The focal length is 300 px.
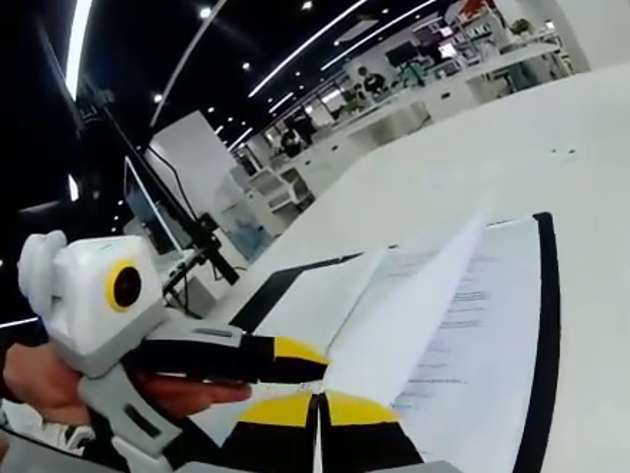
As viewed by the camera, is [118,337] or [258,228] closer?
[118,337]

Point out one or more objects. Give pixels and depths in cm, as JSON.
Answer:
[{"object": "pinched sheet", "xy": [414, 298], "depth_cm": 26.4}]

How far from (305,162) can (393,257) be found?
9.025 feet

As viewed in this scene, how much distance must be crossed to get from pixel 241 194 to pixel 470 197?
4.015 meters

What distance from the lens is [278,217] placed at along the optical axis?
3.627 meters

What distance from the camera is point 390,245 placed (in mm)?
383

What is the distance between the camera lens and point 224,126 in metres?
5.487

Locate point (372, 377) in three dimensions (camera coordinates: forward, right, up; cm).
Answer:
(21.0, 4.5, -10.7)

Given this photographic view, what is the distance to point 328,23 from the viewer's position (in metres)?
4.338

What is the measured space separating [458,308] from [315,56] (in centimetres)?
614.9

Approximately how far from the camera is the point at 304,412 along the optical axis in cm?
8.4

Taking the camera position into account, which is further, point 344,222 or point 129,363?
point 344,222

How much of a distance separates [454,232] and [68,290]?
1.149 ft

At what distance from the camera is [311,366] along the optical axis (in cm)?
18.6

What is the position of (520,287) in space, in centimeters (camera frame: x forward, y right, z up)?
(19.3, 15.9, -3.6)

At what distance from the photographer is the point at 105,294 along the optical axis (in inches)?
4.84

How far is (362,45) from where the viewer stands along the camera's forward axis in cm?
517.5

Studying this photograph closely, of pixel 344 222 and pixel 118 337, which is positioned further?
pixel 344 222
